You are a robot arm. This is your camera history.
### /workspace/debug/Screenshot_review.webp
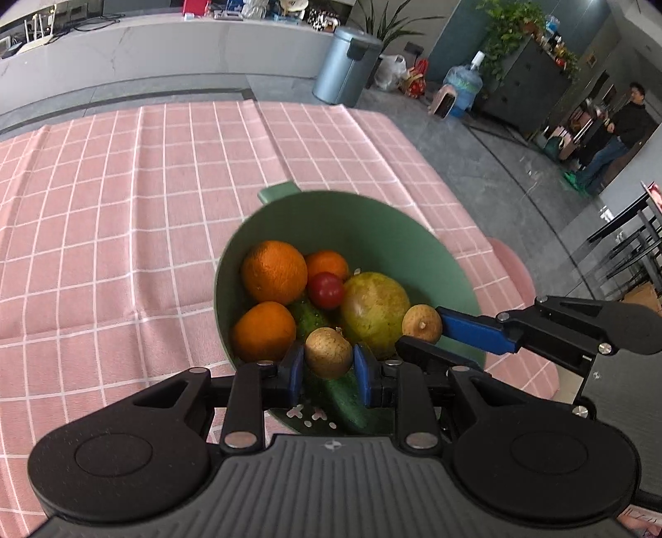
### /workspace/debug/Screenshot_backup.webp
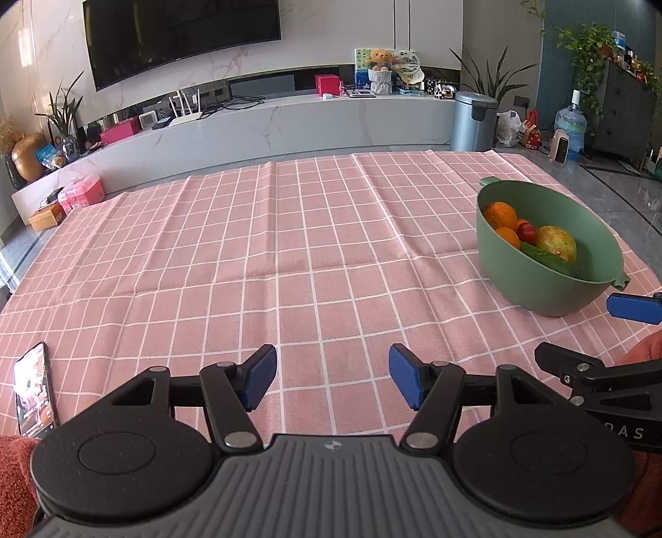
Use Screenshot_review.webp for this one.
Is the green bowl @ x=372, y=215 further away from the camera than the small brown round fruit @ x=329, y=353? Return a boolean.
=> True
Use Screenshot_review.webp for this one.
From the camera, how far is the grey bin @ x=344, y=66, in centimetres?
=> 118.3cm.
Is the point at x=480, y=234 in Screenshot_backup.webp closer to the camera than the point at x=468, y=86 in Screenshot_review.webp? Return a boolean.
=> True
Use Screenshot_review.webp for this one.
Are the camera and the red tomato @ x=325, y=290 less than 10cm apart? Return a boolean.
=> False
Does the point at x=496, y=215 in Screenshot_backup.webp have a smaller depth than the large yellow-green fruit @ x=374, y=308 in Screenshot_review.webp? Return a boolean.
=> False
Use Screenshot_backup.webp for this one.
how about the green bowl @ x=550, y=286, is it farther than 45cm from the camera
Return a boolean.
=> False
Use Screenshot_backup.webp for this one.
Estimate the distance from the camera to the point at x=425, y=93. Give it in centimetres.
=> 159.8cm.
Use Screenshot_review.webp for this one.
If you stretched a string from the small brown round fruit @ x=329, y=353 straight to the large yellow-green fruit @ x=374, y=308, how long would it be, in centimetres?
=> 8.7cm.
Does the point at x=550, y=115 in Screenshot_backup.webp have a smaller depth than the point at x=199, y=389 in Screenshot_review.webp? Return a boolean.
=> False
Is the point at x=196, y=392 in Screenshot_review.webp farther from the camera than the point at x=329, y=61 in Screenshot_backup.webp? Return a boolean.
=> False
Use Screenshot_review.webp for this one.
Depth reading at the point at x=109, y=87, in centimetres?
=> 96.2cm.
